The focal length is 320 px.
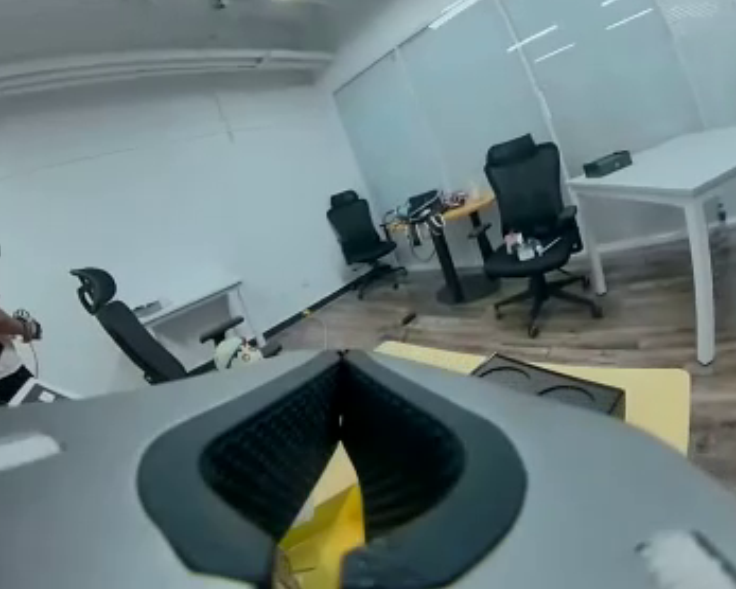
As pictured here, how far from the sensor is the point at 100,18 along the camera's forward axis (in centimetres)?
153.9

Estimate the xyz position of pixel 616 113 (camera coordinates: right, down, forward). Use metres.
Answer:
(1.757, -1.107, 1.659)

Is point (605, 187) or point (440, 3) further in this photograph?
point (440, 3)

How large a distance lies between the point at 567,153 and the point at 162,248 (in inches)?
131.09

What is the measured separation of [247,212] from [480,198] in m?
2.087

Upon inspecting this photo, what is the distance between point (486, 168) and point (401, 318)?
4.276 feet

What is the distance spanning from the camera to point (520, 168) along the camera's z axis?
5.869 ft

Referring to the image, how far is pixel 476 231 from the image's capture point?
1.882 m

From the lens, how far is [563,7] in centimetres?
143.7

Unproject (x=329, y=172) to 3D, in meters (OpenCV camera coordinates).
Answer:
(-0.429, -1.358, 3.393)

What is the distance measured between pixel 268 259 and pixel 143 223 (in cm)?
119.0

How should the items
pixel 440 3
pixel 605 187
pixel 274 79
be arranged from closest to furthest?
pixel 605 187 < pixel 440 3 < pixel 274 79

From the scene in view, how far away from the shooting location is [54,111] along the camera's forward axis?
1621mm

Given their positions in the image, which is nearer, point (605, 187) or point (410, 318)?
point (605, 187)

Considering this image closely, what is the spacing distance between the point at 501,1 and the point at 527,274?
2.053m

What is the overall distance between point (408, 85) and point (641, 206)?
87.37 inches

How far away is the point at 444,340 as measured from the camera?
2122 millimetres

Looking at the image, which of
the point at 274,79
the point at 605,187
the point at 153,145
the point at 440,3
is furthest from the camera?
the point at 274,79

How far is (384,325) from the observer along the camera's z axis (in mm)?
2591

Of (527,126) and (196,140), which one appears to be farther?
(196,140)

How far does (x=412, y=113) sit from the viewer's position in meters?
2.677

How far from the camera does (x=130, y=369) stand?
2.286 meters

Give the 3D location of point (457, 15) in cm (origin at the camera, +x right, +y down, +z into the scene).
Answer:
(79.2, -220.0, 190.6)
